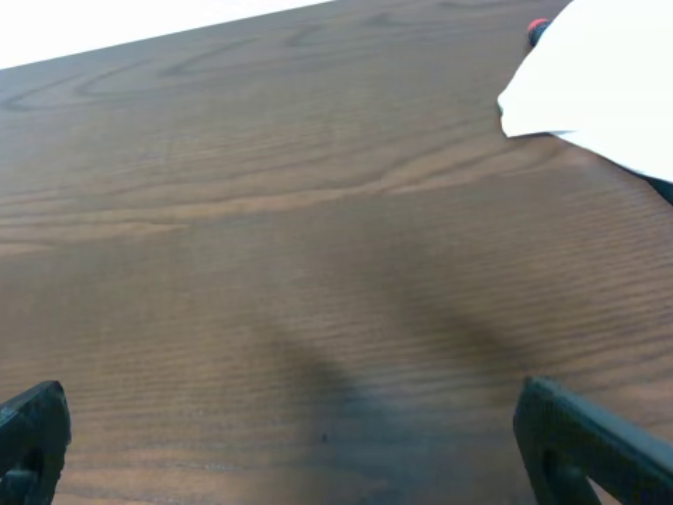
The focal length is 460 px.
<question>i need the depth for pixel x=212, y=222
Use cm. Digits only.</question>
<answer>31.4</answer>
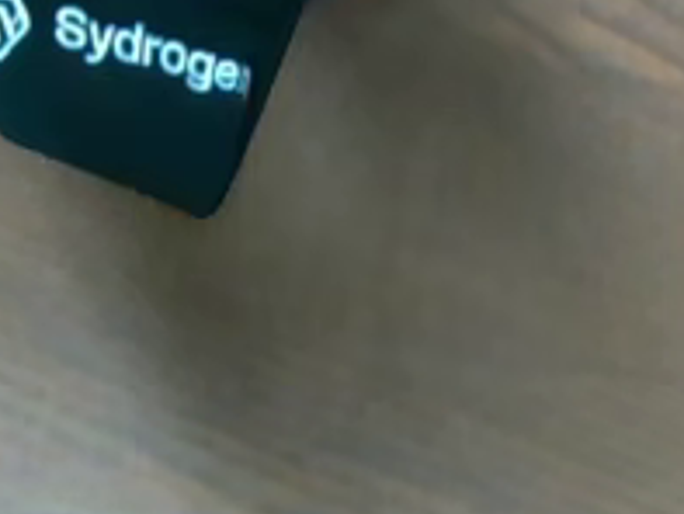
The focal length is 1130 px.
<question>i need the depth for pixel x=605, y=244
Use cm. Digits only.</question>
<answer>38.7</answer>
